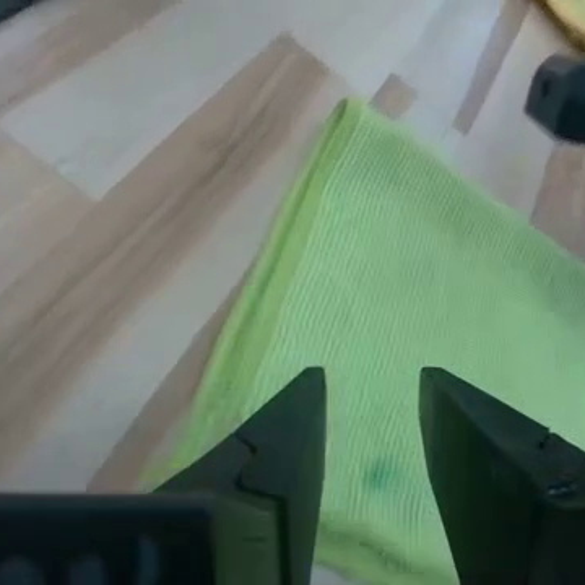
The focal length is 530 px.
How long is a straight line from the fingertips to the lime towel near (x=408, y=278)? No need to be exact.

8 centimetres

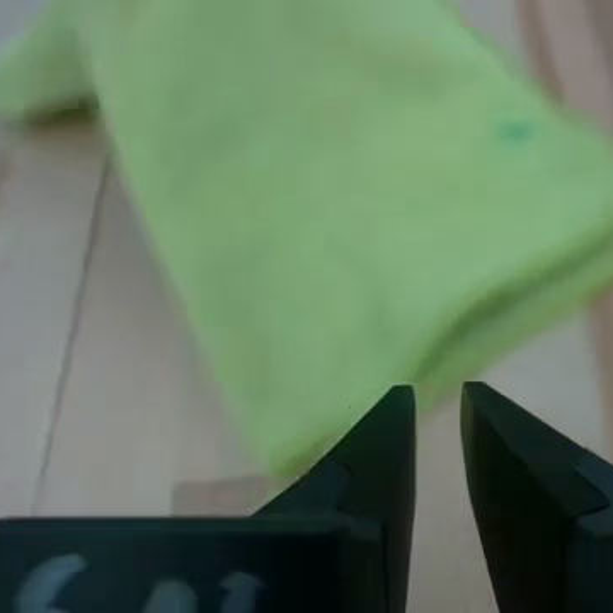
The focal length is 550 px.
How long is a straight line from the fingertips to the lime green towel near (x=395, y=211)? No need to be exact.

9 centimetres

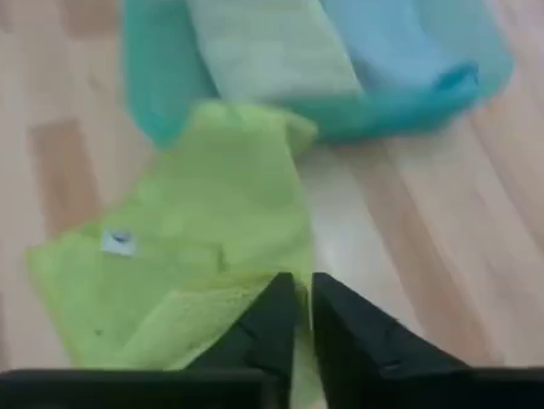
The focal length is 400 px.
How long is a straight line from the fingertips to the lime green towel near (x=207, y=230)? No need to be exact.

17 centimetres

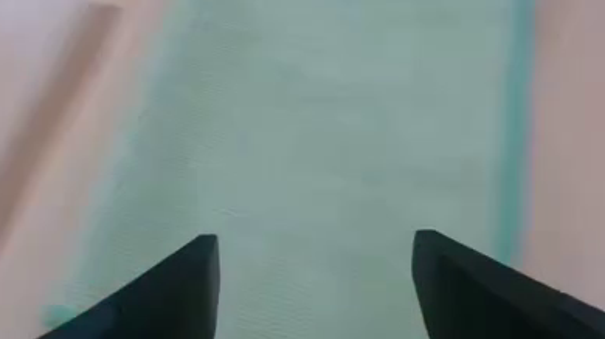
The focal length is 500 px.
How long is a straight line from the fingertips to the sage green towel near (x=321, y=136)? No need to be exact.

12 centimetres

